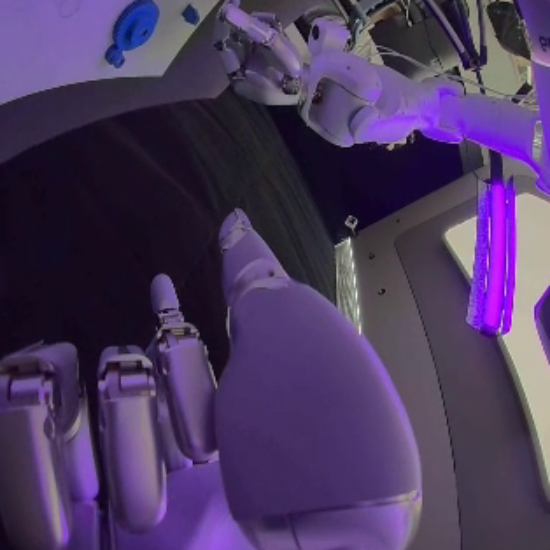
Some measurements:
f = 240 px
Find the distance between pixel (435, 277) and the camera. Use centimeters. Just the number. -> 193.8
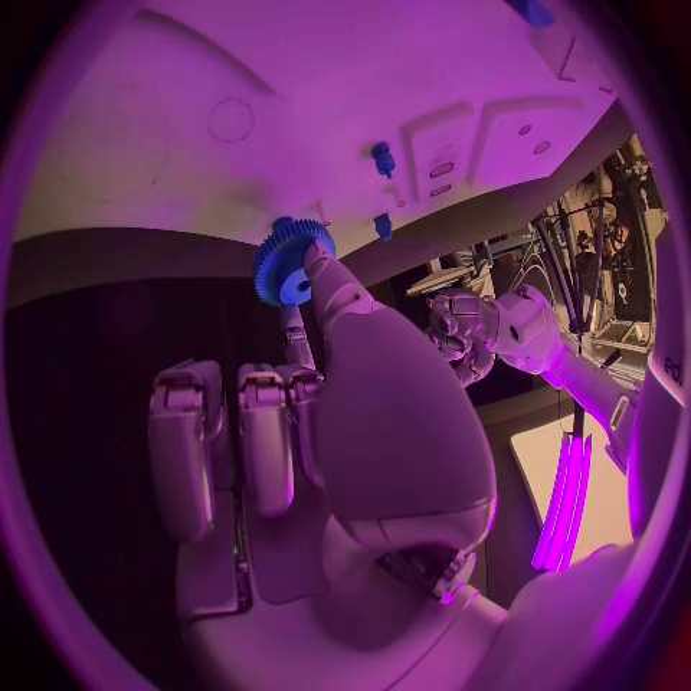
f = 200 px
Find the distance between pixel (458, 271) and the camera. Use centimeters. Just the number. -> 129.2
